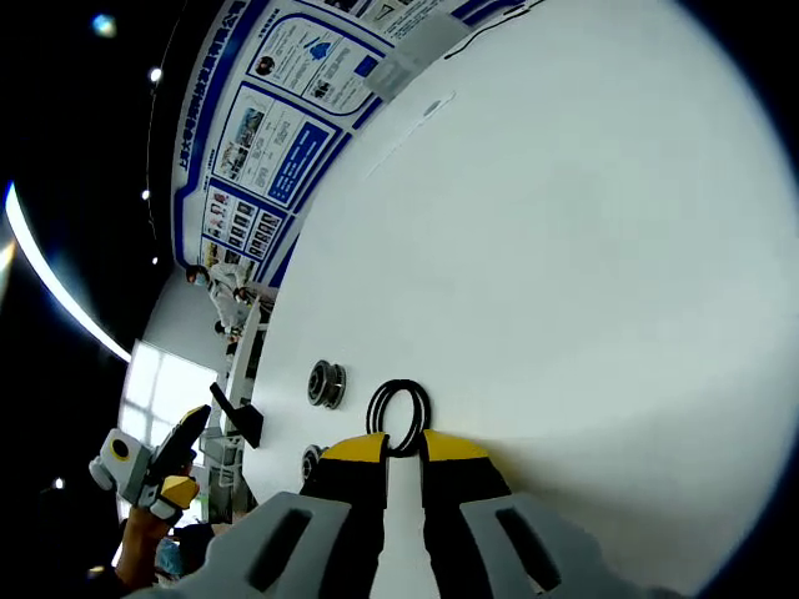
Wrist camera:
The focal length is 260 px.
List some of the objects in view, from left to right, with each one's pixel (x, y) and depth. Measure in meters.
- metal bearing: [312, 454]; 0.174 m
- metal bearing: [326, 381]; 0.201 m
- black rubber ring: [421, 414]; 0.128 m

